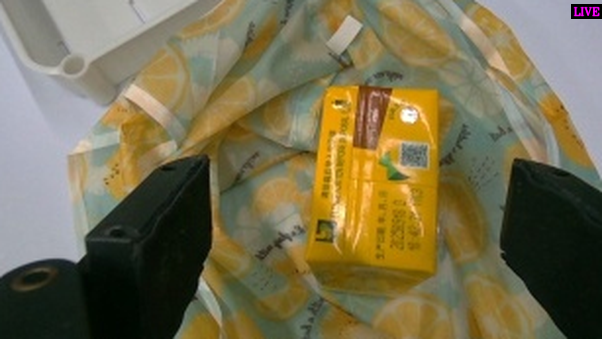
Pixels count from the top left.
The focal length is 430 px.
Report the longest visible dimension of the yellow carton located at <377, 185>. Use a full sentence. Along its longest axis, the yellow carton located at <377, 185> measures 6.2 centimeters.
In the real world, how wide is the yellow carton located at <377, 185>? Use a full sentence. From the image, the width of the yellow carton located at <377, 185> is estimated at 3.9 centimeters.
